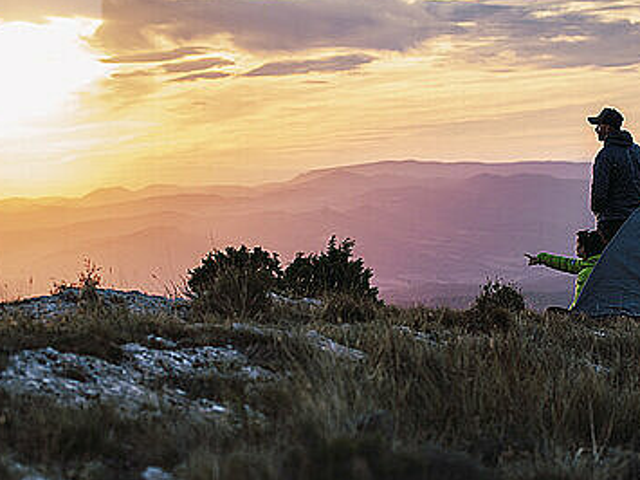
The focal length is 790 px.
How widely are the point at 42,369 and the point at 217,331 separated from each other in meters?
1.80

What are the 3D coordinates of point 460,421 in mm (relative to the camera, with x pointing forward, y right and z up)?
(4913, 881, -1136)

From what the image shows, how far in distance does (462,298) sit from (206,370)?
5.71m

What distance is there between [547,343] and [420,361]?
215 cm

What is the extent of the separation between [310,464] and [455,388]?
77.6 inches

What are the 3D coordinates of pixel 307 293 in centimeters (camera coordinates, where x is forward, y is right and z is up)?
(1234, -19, -83)

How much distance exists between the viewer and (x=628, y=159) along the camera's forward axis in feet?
37.5

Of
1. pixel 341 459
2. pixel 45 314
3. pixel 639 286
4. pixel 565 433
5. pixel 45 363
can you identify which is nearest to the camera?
pixel 341 459

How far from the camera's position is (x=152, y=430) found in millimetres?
4607

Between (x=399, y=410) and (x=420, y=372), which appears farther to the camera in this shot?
(x=420, y=372)

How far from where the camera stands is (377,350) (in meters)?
6.38

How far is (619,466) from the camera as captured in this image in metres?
4.25

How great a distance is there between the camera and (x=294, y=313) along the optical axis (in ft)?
31.0

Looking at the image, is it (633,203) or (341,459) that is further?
(633,203)

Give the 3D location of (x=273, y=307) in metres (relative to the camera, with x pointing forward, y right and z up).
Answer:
(9.47, -0.55, -0.80)

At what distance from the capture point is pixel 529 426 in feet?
16.4

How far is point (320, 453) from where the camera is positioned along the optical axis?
3.76 m

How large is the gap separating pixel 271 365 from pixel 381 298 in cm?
558

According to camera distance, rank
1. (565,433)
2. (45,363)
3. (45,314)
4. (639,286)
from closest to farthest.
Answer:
1. (565,433)
2. (45,363)
3. (45,314)
4. (639,286)

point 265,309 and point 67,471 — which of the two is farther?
point 265,309

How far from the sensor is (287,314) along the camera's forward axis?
930 centimetres

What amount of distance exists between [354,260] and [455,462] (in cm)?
965

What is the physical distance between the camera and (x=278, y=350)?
665cm
